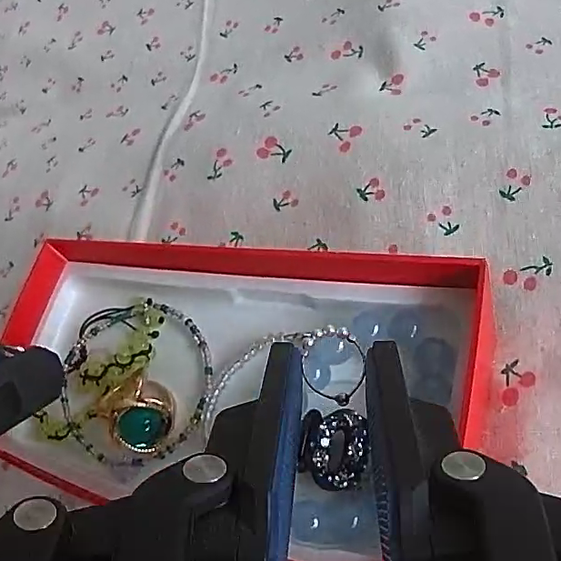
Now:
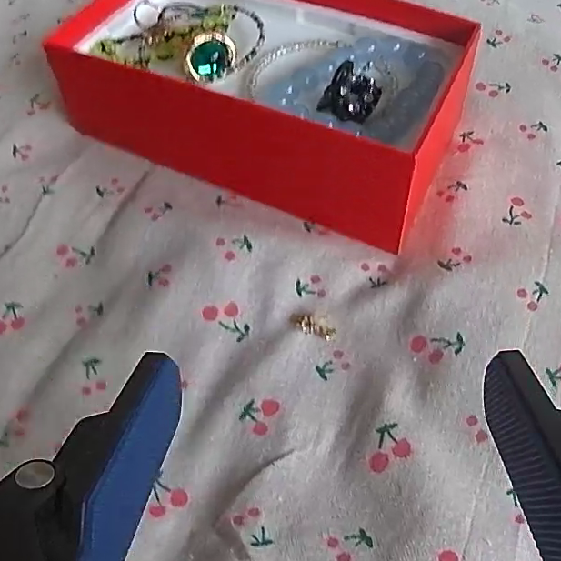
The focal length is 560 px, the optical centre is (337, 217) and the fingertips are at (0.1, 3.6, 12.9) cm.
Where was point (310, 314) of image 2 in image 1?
out of view
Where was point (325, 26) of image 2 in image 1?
[273, 302]
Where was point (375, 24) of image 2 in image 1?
[338, 287]
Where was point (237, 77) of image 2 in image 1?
[189, 433]
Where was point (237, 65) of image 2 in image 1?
[182, 427]
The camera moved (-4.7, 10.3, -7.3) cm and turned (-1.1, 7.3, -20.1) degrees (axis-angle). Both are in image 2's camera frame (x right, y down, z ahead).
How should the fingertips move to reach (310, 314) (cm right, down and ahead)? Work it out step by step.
Match in image 1: out of view, so can't triangulate
Depth by eye ≈ 20.4 cm
Right of the camera = (x − centre x) × depth / focal length = (310 − 337) × 20.4 / 560 = -1.0 cm
Down from the camera = (y − centre y) × depth / focal length = (314 − 217) × 20.4 / 560 = 3.5 cm
Offset = (right, down, depth) − fingertips = (-1.0, 3.5, 20.4) − (0.1, 3.6, 12.9) = (-1.1, -0.1, 7.5) cm
Between the fingers? no
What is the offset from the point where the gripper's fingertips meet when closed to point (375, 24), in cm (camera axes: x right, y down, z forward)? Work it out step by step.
Match in image 1: (338, 287)
Lens distortion: small
With the camera's turn undone = (338, 287) rotated by (1.1, -7.3, 20.1) degrees = (245, 261)
Shift in y = 261 − 24 = 237 px
Pixels from centre = 261 − 217 = 44 px
Depth = (focal length × move down − pixels from centre × move ahead) / shift = (560 × 10.3 − 44 × (-7.3)) / 237 = (5768 − (-321.2)) / 237 = 6089.2 / 237 = 25.7 cm
Right of the camera ≈ 1.8 cm
Down from the camera ≈ -9.3 cm
Offset = (right, down, depth) − fingertips = (1.8, -9.3, 25.7) − (0.1, 3.6, 12.9) = (1.7, -12.9, 12.8) cm
Between the fingers? no
